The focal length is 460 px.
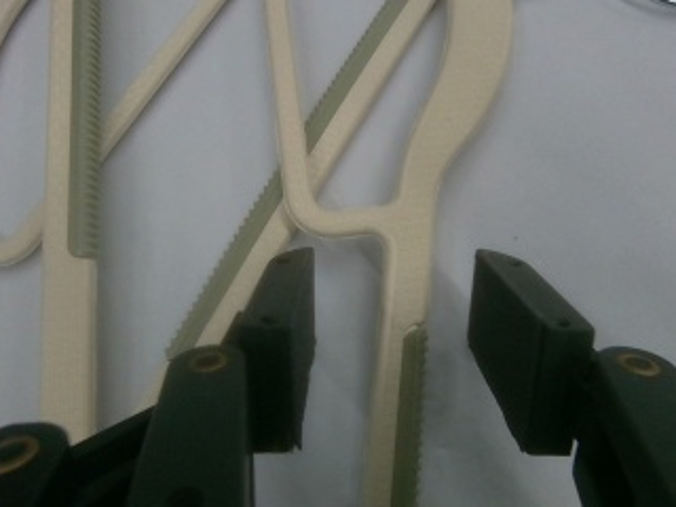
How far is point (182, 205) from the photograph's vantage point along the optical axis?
123mm

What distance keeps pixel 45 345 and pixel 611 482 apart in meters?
0.115

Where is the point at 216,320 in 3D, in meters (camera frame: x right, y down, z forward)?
(-0.030, 0.016, 0.113)

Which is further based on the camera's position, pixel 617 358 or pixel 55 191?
pixel 55 191

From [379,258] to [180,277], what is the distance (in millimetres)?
51

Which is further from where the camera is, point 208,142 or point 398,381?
point 208,142

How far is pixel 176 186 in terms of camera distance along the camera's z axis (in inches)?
4.92

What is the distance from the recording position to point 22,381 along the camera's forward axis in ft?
0.367

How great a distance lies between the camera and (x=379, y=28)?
0.137 metres

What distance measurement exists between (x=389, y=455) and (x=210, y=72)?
113 millimetres

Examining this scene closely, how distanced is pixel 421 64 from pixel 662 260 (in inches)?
3.37

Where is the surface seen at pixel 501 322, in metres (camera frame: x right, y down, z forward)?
(0.029, 0.012, 0.080)

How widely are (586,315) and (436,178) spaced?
52 millimetres

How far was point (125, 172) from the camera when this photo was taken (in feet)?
0.413

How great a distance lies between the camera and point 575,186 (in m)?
0.124

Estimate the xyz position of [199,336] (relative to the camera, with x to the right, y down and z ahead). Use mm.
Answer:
(-33, 20, 112)

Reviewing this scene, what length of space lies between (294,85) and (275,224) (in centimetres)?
4.0

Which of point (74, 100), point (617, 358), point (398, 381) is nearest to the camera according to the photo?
point (617, 358)

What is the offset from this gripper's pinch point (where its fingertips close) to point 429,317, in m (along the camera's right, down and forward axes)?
(0.011, 0.010, 0.003)

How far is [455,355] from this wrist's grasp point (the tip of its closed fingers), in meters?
0.025

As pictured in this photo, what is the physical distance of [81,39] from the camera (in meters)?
0.129

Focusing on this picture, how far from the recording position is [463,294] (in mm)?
117

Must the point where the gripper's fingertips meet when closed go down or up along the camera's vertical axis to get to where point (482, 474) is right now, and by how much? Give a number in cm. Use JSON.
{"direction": "down", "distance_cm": 4.5}

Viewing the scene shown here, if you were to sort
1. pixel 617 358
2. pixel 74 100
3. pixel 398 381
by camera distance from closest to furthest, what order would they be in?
pixel 617 358 → pixel 398 381 → pixel 74 100

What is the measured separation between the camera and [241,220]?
122 millimetres

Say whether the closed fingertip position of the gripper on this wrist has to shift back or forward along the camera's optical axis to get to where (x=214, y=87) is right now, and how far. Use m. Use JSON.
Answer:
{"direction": "forward", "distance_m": 0.021}

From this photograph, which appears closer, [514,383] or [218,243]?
[514,383]
